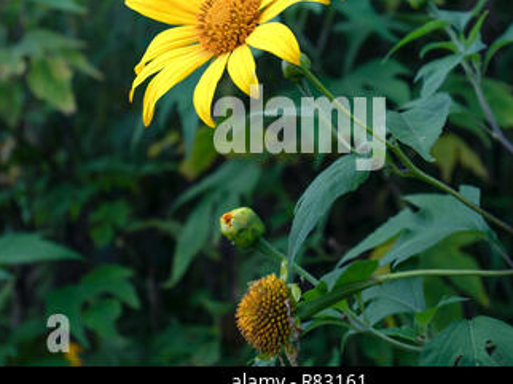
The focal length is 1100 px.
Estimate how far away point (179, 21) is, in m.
0.471
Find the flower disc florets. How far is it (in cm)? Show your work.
Pixel: (266, 316)
Opposite edges: (265, 354), (270, 274)
Apparent span = √((270 - 265)² + (354 - 274)²) = 80 px
Physical span ≈ 3.1 cm
Distance = focal length · physical span / apparent span = 1100 · 3.1 / 80 = 42.6 cm
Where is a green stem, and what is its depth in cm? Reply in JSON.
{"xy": [424, 174], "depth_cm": 43.7}
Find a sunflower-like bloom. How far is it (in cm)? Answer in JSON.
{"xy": [225, 16], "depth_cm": 44.4}
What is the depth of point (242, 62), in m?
0.427
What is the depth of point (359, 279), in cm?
42.7
